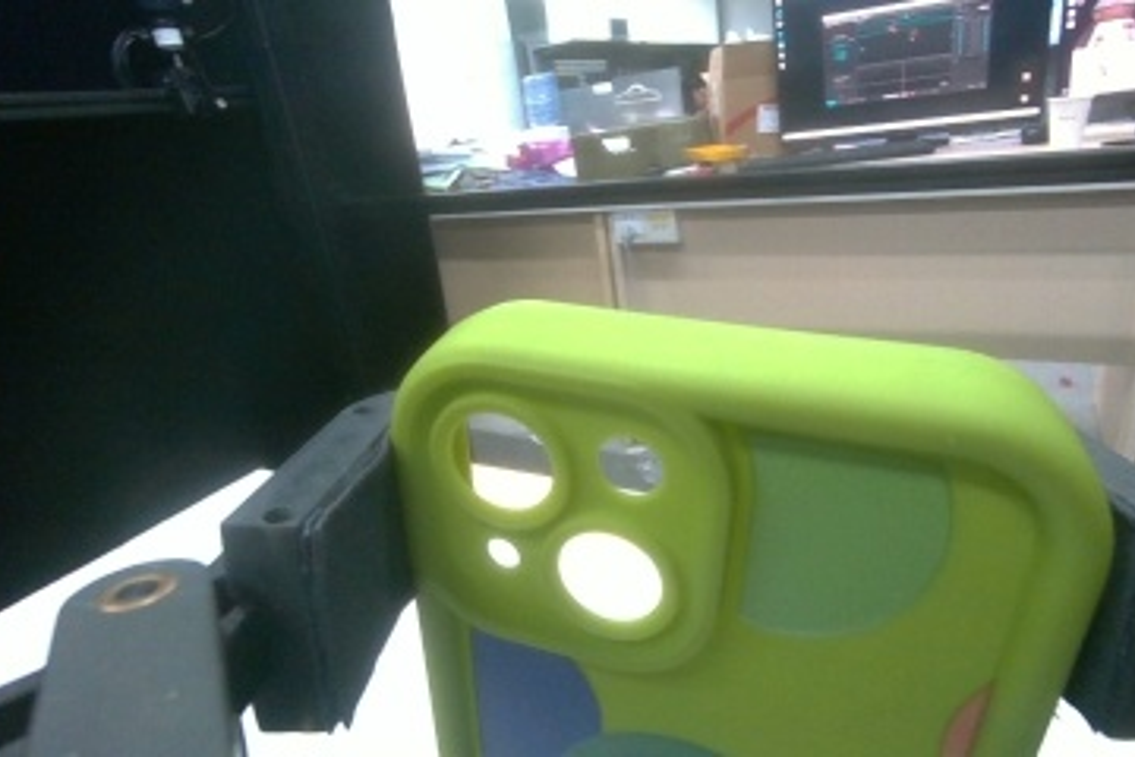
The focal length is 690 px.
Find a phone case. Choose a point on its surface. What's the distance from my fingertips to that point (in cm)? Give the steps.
Where the fingertips would meet: at (677, 419), depth: about 11.2 cm
Phone case: at (780, 563), depth: about 7.6 cm
Forward = object depth - fingertip depth = 7.6 - 11.2 = -3.6 cm
Right of the fingertips: about 0.9 cm
Down from the fingertips: about 1.4 cm
Total distance = sqrt(forward^2 + right^2 + down^2) = sqrt((-3.6)^2 + 0.9^2 + 1.4^2) = 4.0 cm
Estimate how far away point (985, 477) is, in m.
0.07
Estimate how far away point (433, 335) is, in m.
1.51
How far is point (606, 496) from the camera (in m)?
0.08
